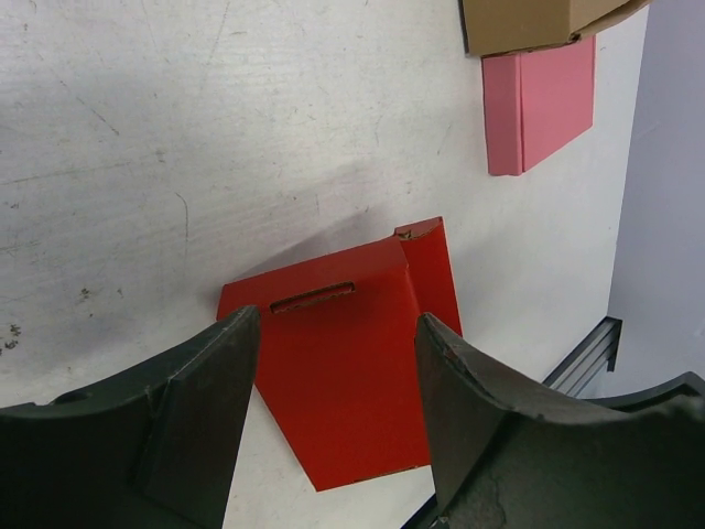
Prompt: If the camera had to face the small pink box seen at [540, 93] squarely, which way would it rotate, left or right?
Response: right

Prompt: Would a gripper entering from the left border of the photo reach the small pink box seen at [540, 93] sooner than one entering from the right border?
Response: no

